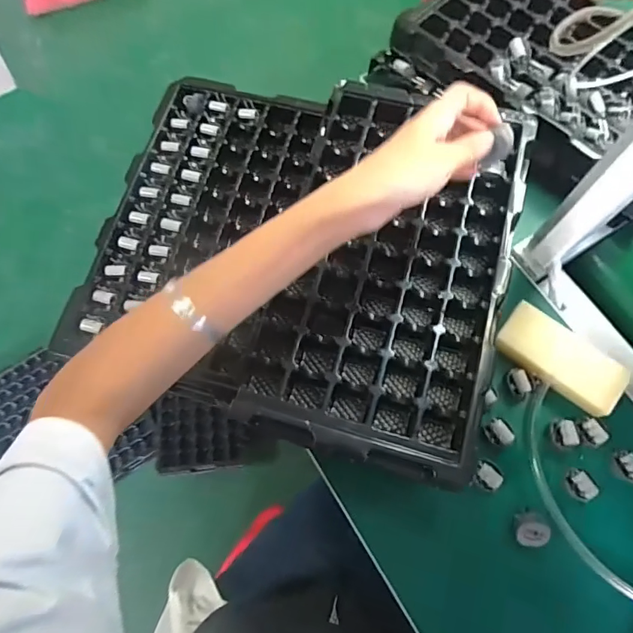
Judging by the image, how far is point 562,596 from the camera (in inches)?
16.42

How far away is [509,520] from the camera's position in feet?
1.42

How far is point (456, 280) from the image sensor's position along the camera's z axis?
41.3cm

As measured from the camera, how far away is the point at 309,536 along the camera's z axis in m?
0.51

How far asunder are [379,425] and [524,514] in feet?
0.56

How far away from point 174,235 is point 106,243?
7.1cm

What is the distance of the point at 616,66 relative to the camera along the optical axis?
1.722 ft

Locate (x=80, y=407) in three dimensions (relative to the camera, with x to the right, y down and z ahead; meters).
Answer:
(-0.152, 0.059, 0.300)

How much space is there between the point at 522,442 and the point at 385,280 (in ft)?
0.67

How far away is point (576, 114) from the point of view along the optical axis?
1.621 ft

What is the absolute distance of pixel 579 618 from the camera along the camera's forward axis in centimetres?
41.0

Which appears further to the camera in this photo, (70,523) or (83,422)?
(83,422)

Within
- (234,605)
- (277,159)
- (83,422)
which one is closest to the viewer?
(83,422)

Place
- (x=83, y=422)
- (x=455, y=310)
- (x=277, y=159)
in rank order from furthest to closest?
(x=277, y=159)
(x=455, y=310)
(x=83, y=422)

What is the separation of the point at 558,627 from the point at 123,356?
1.426 ft

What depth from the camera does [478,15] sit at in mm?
556

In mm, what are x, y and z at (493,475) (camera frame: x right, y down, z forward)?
(161, 144, 422)

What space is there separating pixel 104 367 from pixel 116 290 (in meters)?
0.22

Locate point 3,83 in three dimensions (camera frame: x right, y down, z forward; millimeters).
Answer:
(-1119, -834, 1665)

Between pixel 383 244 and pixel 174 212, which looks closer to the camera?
pixel 383 244

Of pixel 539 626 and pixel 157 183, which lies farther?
pixel 157 183

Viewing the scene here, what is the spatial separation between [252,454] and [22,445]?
2.965ft

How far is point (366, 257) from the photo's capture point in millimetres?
425
